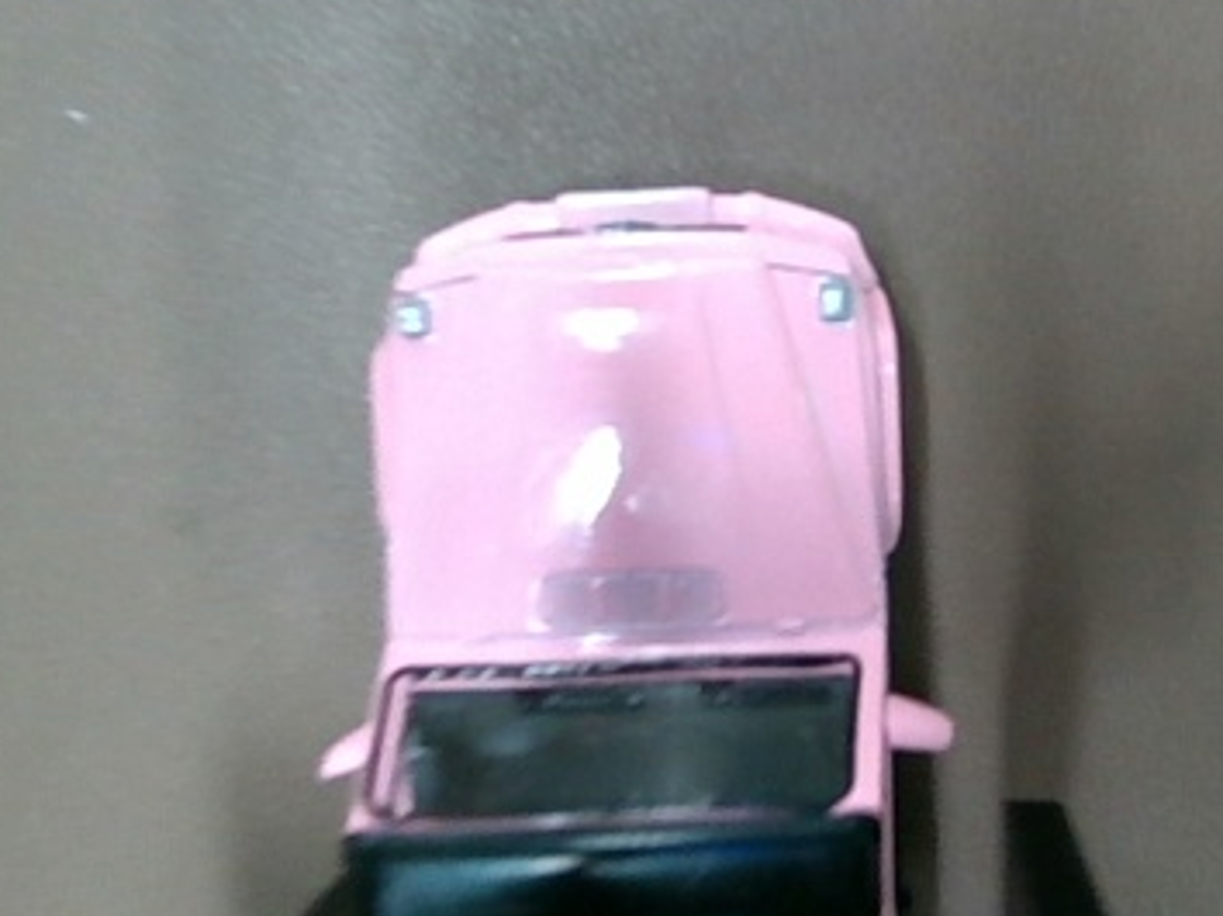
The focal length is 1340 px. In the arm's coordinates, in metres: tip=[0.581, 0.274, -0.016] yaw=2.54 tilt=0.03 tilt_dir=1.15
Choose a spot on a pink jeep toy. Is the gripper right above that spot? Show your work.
Pink jeep toy: at (616, 845)
Where the gripper would land: (731, 856)
Offset right in the picture ≈ -0.006 m
Offset up in the picture ≈ 0.028 m
Picture right, in the arm's axes = (cos(yaw), sin(yaw)) = (cos(2.54), sin(2.54)) = (-0.824, 0.566)
Picture up, in the arm's axes = (-sin(yaw), cos(yaw)) = (-0.566, -0.824)
Move = offset right × picture right + offset up × picture up = -0.006 × (-0.824, 0.566) + 0.028 × (-0.566, -0.824) = (-0.011, -0.026) m
Goal = tip + move = (0.581, 0.274) + (-0.011, -0.026) = (0.570, 0.248) m
Length of the move = √((-0.011)² + (-0.026)²) = 0.028 m
Lined up (within 0.02 m)? 0.028 ≥ 0.02, so no
